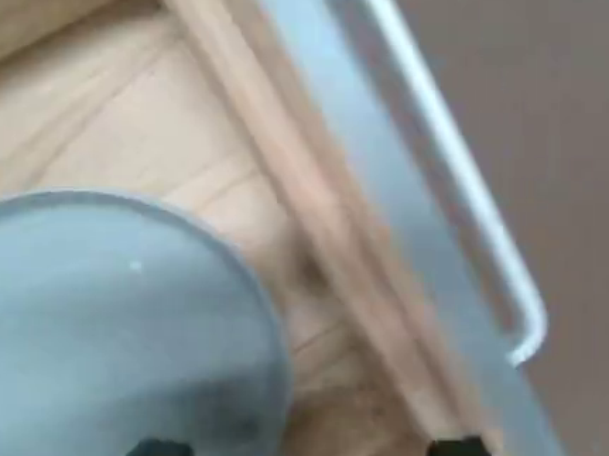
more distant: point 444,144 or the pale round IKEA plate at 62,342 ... The pale round IKEA plate at 62,342.
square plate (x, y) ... Square plate not visible.
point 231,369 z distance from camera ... 26.9 cm.
